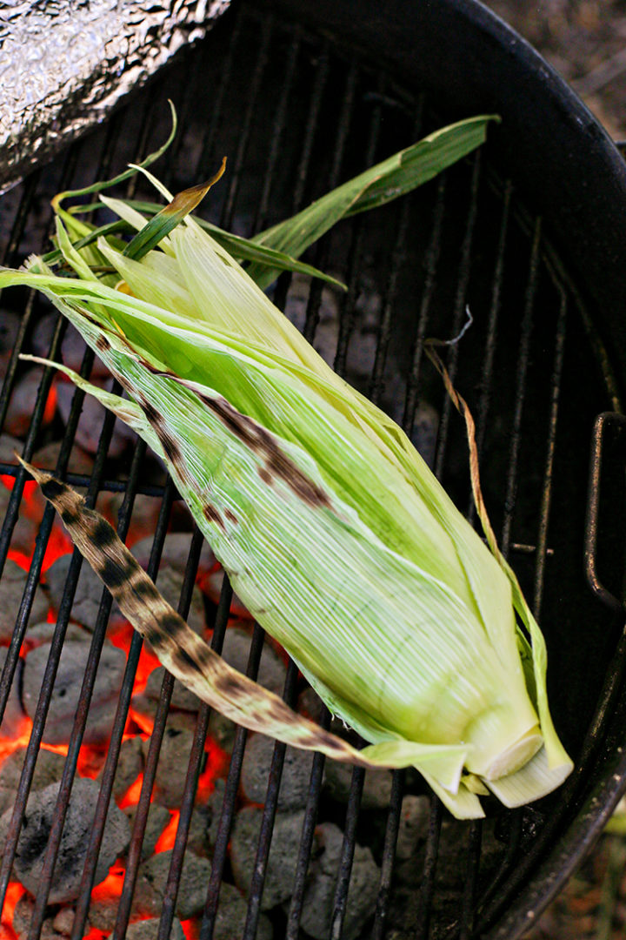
> Could you tell me the width of the burning charcoal seen at (73, 689)? (in mm)
49mm
> What is the depth value of the burning charcoal seen at (73, 689)? (in mm)
422mm
